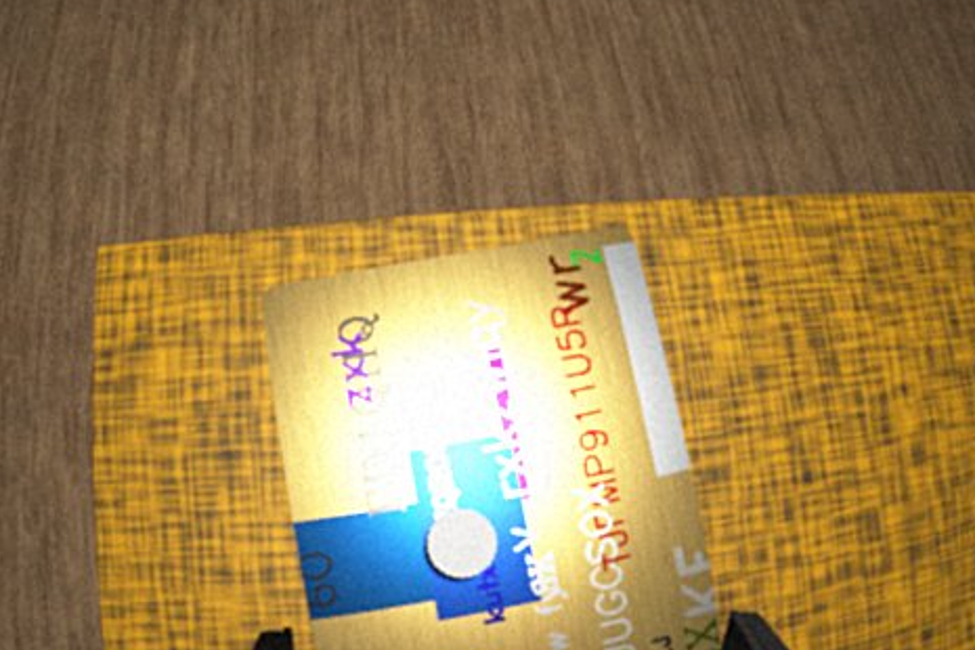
My fingers vs pixel (357, 550): how far apart, left to right? Roughly is fine. Tell me briefly. Answer: From here, 48 millimetres to the left.
Would a 190 millimetres advance of the TCP along its approach vector fall short of the cap? Answer: Yes.
How far does pixel (357, 550) lie from the point of view of this shot? Roughly is fine. Answer in a sentence. Answer: I'd estimate 403 millimetres.
